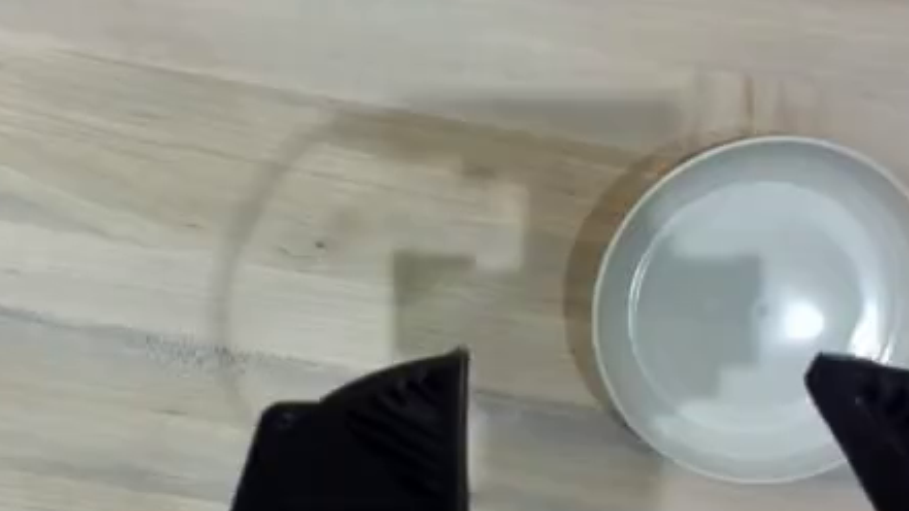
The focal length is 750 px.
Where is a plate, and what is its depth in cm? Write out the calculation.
Position in the image: (776, 264)
Edge pixels: (637, 433), (892, 178)
Size in pixels = √((892 − 637)² + (433 − 178)²) = 361 px
Actual size ≈ 17.5 cm
Depth = focal length × actual size ÷ size in pixels = 750 × 17.5 ÷ 361 = 36.4 cm
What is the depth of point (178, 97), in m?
0.387
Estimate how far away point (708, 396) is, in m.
0.404
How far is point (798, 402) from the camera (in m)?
0.403
